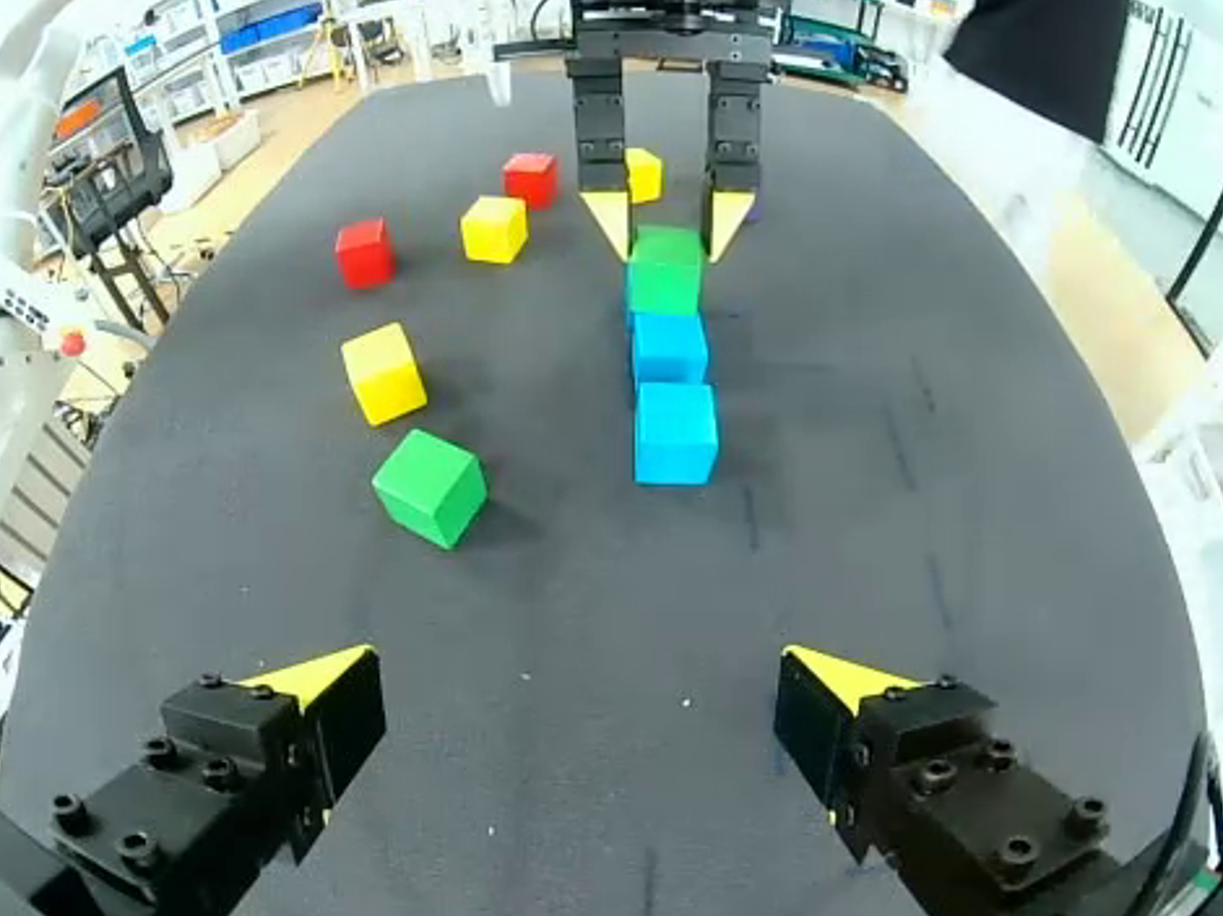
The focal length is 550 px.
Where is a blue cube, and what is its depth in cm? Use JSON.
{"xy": [672, 415], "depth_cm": 21.1}
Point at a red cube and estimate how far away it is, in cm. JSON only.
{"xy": [365, 245], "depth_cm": 28.6}
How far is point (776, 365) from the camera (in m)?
0.269
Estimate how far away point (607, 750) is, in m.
0.169
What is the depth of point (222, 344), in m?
0.286
